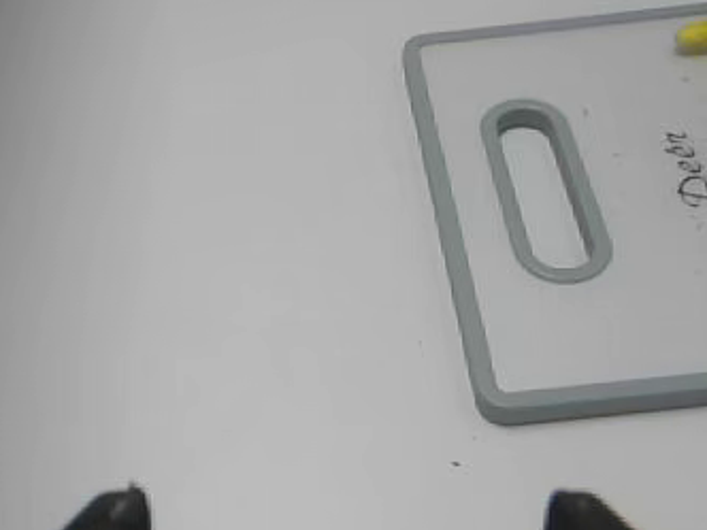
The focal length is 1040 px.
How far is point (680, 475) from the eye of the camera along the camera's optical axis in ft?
1.223

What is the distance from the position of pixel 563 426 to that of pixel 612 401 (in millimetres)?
20

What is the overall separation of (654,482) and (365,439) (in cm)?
10.4

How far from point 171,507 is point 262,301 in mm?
98

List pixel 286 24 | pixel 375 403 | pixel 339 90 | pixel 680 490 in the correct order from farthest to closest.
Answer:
1. pixel 286 24
2. pixel 339 90
3. pixel 375 403
4. pixel 680 490

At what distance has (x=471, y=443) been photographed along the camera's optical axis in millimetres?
384

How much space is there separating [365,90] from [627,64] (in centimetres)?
12.5

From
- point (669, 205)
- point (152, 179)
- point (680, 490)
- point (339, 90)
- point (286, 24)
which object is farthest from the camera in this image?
point (286, 24)

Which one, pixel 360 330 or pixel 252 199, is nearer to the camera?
pixel 360 330

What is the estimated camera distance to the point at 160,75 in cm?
52.9

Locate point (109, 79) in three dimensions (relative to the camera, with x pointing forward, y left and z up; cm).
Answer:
(52.8, 12.3, 9.4)

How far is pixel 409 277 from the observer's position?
436 mm

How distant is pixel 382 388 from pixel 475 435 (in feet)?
0.132

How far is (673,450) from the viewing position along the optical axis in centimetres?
37.9

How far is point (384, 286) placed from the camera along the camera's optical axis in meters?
0.434

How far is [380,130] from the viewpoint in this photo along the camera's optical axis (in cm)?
49.5

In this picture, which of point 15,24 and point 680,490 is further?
point 15,24

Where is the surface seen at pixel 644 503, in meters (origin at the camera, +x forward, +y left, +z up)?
(0.366, -0.101, -0.083)

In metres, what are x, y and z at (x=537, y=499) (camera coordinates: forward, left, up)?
(0.369, -0.065, -0.083)

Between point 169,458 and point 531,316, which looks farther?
point 531,316

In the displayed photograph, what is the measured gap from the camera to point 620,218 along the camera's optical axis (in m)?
0.444

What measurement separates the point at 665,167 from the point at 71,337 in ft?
0.866

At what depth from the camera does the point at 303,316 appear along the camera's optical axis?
42.6cm
